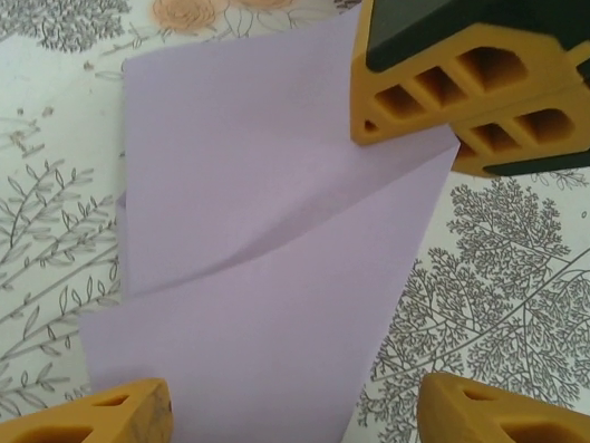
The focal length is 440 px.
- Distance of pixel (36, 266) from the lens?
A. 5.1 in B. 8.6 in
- A.
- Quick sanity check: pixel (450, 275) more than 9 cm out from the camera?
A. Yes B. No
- A.
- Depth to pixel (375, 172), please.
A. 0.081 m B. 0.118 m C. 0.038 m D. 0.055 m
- B.
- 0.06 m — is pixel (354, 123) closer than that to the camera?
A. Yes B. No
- B.
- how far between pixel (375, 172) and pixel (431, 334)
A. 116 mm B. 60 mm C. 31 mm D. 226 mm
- B.
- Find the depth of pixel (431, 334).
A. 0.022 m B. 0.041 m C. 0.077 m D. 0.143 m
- D.
